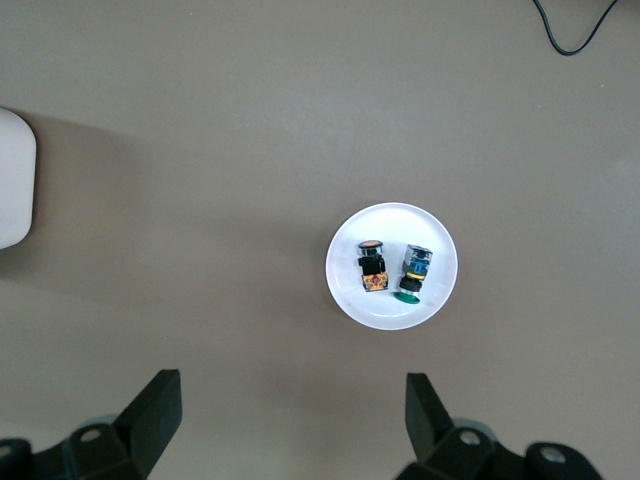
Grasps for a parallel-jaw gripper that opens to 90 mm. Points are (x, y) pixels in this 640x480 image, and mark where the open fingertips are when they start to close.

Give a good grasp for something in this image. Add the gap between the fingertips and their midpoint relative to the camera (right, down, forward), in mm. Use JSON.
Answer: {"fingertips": [[390, 262], [430, 279]], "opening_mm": 62, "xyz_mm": [127, 43, 558]}

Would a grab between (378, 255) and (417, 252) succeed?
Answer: No

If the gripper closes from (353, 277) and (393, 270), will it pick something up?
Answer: Yes

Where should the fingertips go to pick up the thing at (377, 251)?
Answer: [[352, 267], [390, 260]]

